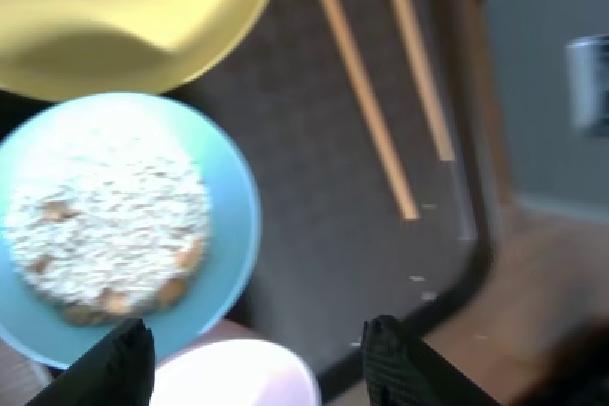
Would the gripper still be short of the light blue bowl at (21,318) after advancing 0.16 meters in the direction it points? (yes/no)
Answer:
no
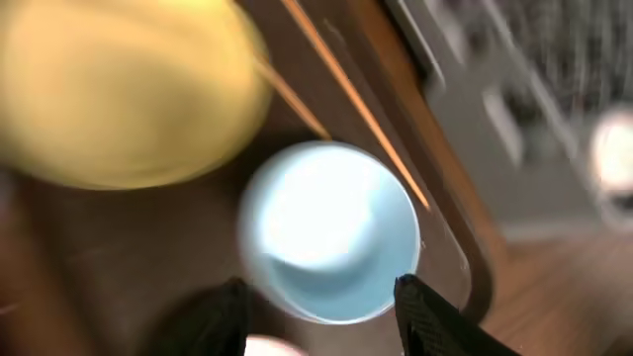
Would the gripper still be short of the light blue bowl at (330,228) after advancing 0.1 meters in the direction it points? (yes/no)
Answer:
yes
